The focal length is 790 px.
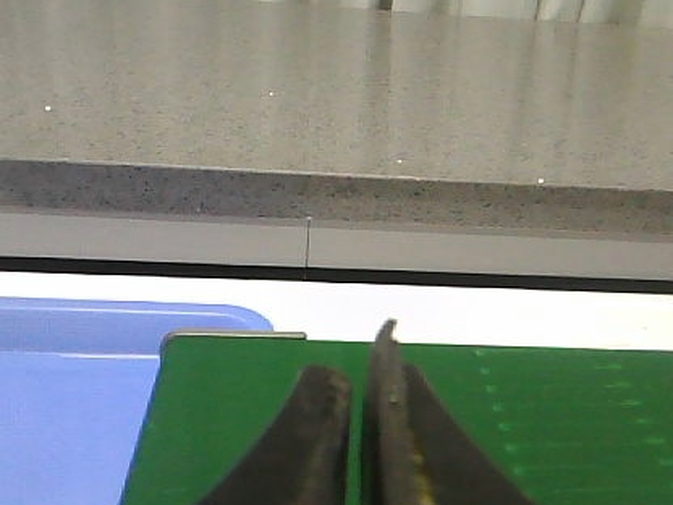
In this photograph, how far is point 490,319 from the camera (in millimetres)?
607

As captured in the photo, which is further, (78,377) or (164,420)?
(78,377)

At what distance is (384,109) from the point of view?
74.9 centimetres

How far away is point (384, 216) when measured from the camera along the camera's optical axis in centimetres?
61.5

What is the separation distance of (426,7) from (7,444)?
90.3 centimetres

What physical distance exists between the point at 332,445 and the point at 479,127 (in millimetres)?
654

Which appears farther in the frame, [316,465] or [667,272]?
[667,272]

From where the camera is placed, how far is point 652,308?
62.9cm

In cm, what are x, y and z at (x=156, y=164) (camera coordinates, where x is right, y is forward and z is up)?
(-13.4, 59.4, 6.6)

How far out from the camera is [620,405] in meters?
0.409

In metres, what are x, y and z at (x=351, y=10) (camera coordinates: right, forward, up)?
(0.022, 1.139, 0.349)

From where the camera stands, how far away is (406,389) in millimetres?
104

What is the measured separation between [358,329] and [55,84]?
384mm

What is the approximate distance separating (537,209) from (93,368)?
0.343 meters

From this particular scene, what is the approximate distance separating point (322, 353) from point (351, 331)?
0.493ft

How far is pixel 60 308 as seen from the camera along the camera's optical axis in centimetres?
52.9

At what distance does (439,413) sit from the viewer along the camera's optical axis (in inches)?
3.84

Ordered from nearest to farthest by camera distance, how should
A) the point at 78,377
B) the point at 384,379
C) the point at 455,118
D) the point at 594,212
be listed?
the point at 384,379 → the point at 78,377 → the point at 594,212 → the point at 455,118

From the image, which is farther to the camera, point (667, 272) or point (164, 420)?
point (667, 272)

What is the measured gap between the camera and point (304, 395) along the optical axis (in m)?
0.105

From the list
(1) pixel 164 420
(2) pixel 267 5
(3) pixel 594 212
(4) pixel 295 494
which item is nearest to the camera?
(4) pixel 295 494

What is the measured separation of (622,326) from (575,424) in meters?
0.237

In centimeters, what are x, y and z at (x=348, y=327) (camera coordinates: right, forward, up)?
(0.9, 59.0, -5.6)
